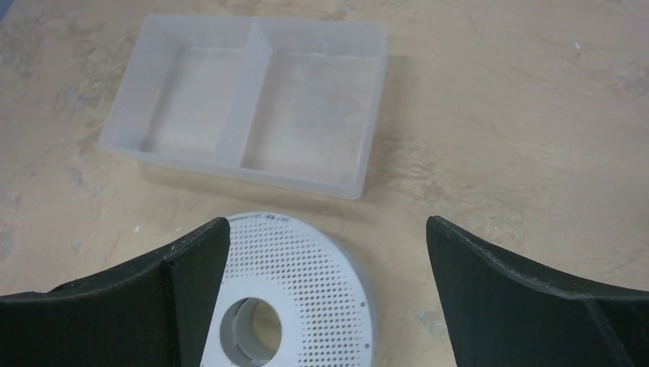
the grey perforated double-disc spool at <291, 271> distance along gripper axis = 1.4 inches
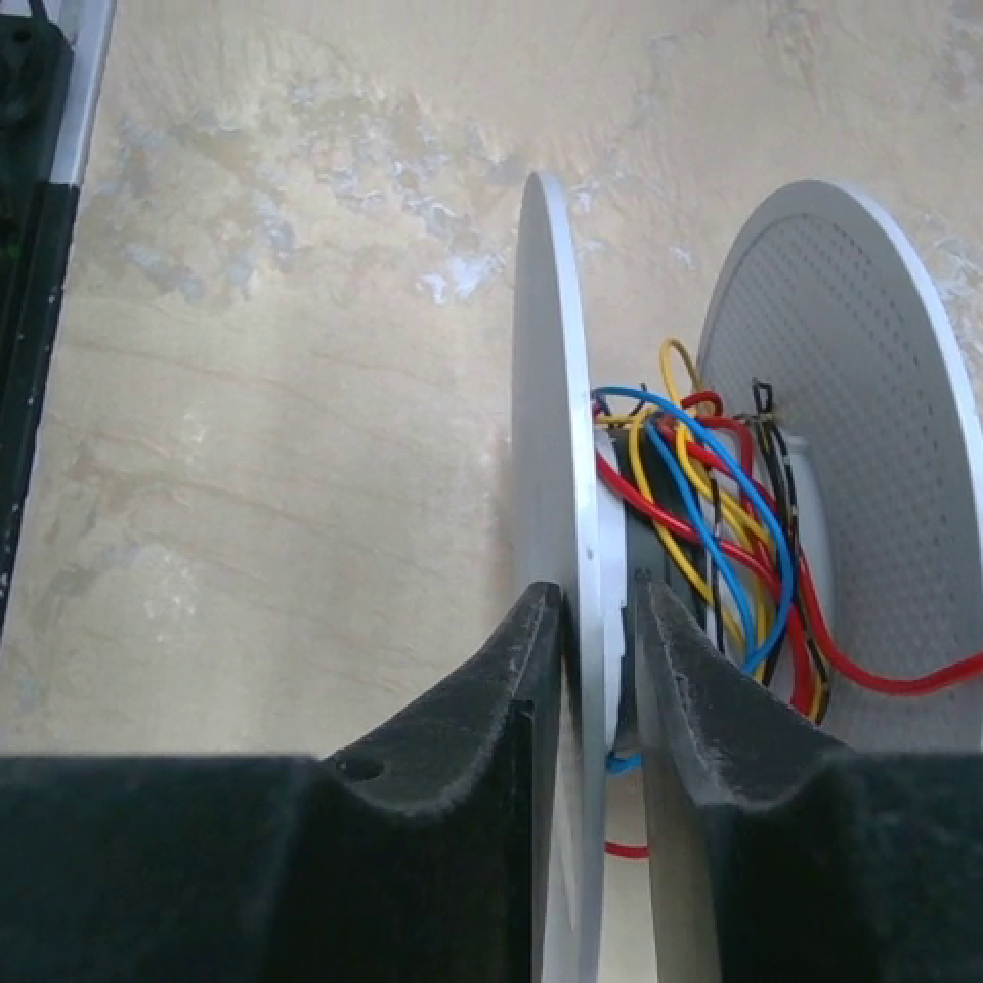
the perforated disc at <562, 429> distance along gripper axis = 0.6 inches
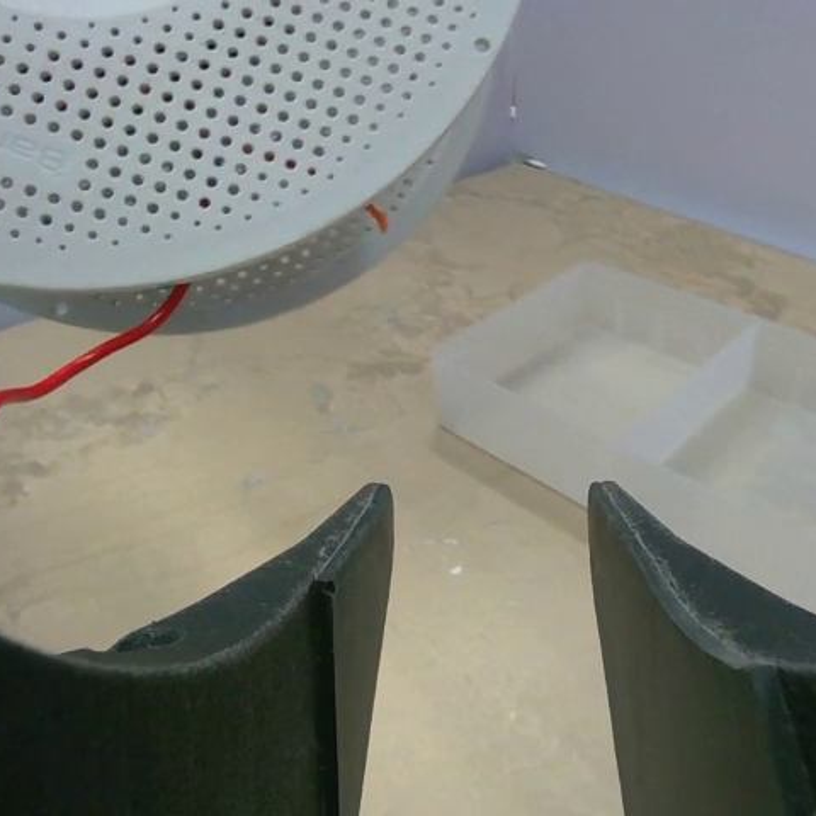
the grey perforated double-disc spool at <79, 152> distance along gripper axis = 2.1 inches
